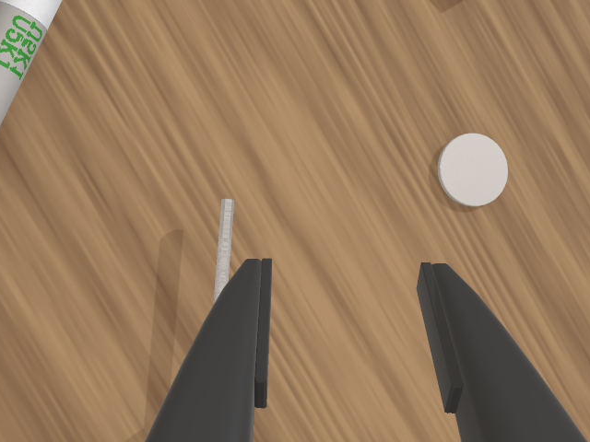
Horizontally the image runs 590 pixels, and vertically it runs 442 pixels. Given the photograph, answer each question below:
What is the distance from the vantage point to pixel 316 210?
18.9 centimetres

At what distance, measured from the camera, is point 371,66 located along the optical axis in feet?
0.641

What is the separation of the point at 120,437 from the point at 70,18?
0.112m

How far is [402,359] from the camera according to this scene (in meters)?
0.192

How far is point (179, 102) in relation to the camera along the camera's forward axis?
18.3cm

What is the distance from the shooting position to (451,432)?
193 millimetres

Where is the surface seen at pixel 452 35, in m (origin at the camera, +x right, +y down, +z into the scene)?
(0.047, -0.056, 0.202)

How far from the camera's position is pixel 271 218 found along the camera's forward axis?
186 millimetres

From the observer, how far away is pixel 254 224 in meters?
0.185

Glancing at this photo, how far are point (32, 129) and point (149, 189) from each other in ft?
0.112

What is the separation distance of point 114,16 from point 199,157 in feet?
0.147

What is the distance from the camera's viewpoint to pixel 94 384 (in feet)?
0.567

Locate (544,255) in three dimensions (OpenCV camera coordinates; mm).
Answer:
(75, 10, 204)

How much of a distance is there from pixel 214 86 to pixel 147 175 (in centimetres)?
3.1

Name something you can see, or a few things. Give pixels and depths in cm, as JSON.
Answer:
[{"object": "coin", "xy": [472, 169], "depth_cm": 19.8}]
